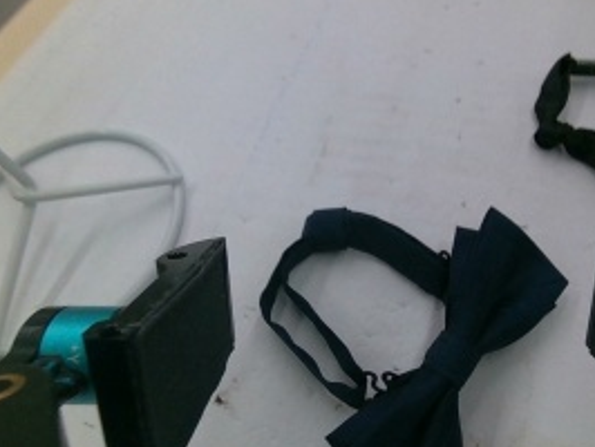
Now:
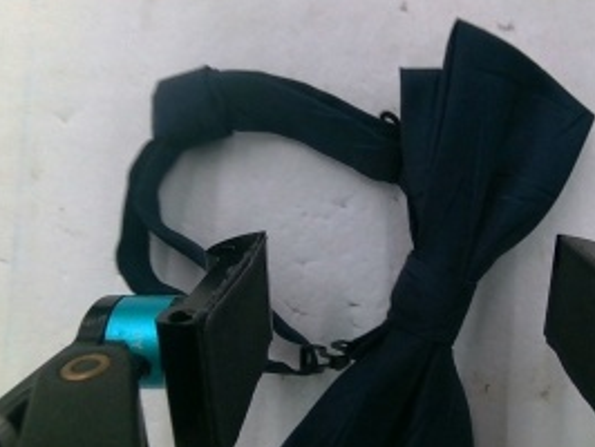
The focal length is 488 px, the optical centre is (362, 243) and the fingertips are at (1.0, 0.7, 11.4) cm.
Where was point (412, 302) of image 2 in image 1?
[439, 353]
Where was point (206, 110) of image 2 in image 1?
[339, 229]
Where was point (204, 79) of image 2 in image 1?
[342, 213]
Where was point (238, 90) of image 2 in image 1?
[360, 223]
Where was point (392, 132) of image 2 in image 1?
[445, 263]
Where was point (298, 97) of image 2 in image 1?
[394, 233]
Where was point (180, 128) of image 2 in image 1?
[321, 235]
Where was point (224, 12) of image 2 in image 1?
[358, 186]
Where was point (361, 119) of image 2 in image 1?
[427, 252]
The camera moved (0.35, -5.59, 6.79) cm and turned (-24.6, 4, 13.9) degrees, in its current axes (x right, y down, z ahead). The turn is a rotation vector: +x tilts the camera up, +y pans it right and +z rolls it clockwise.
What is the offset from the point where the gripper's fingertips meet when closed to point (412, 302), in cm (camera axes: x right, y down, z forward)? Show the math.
In image 1: (439, 353)
Lens distortion: small
With the camera's turn undone = (439, 353) rotated by (24.6, -4, -13.9) degrees = (403, 124)
Disparity in y = 124 - 302 = -178 px
Pixels from centre = 124 - 243 = -119 px
Depth = (focal length · move down - pixels from centre · move ahead) / disparity = (488 · (-5.59) - (-119) · 6.79) / (-178) = (-2727.92 - (-808.01)) / (-178) = -1919.91 / (-178) = 10.8 cm
Right of the camera = (x - centre x) · depth / focal length = (412 - 362) · 10.8 / 488 = 1.1 cm
Down from the camera = (y - centre y) · depth / focal length = (302 - 243) · 10.8 / 488 = 1.3 cm
From the fingertips = (right, down, depth) - fingertips = (1.1, 1.3, 10.8) - (1.0, 0.7, 11.4) = (0.1, 0.6, -0.6) cm
Between the fingers? yes
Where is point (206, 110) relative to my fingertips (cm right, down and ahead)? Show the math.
In image 1: (339, 229)
Lens distortion: small
With the camera's turn undone = (339, 229) rotated by (24.6, -4, -13.9) degrees = (269, 15)
Disparity in y = 15 - 110 = -95 px
Pixels from centre = 15 - 243 = -228 px
Depth = (focal length · move down - pixels from centre · move ahead) / disparity = (488 · (-5.59) - (-228) · 6.79) / (-95) = (-2727.92 - (-1548.12)) / (-95) = -1179.8 / (-95) = 12.4 cm
Right of the camera = (x - centre x) · depth / focal length = (206 - 362) · 12.4 / 488 = -4.0 cm
Down from the camera = (y - centre y) · depth / focal length = (110 - 243) · 12.4 / 488 = -3.4 cm
From the fingertips = (right, down, depth) - fingertips = (-4.0, -3.4, 12.4) - (1.0, 0.7, 11.4) = (-5.0, -4.1, 1.0) cm
Between the fingers? no
